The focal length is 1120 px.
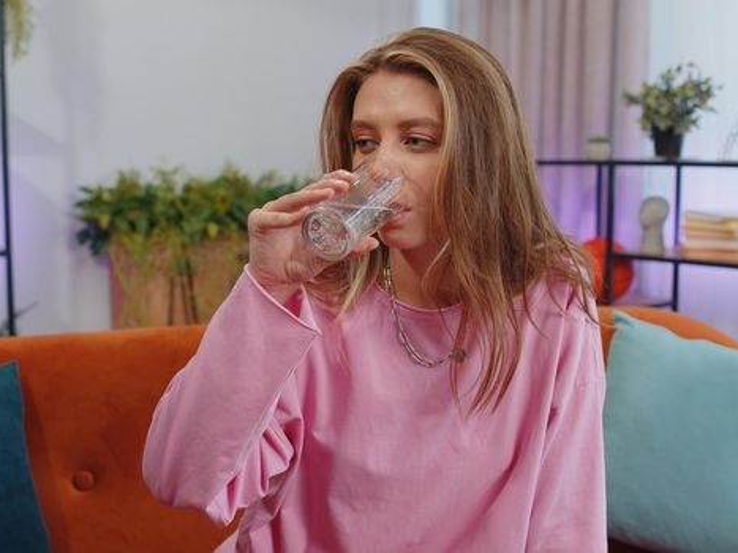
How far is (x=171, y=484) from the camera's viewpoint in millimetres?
1168

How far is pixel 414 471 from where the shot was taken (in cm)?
127

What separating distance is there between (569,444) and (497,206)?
288mm

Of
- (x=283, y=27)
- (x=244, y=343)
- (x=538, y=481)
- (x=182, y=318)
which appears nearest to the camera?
(x=244, y=343)

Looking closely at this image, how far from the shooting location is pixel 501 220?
4.26 feet

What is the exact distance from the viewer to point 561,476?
4.22 ft

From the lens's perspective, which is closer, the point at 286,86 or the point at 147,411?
the point at 147,411

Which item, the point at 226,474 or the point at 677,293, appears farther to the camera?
the point at 677,293

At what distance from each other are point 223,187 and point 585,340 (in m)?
2.98

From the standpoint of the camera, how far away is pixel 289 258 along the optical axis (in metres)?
1.08

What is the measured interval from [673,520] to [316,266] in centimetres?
107

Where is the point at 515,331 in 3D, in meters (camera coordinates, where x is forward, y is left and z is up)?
(1.28, -0.17, -0.06)

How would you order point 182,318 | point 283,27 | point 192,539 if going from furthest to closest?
point 283,27 → point 182,318 → point 192,539

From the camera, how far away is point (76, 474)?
73.3 inches

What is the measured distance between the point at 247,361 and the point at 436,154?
0.33m

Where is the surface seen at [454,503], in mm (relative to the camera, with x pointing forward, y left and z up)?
(1278, -97, -258)

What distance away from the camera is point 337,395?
1.30 m

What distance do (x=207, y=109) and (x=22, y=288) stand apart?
1041 mm

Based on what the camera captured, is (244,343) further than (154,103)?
No

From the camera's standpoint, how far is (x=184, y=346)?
1952mm

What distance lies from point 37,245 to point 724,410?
9.40ft

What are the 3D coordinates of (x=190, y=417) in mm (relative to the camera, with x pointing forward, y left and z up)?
(1126, 180, -143)

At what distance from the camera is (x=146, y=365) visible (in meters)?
1.91
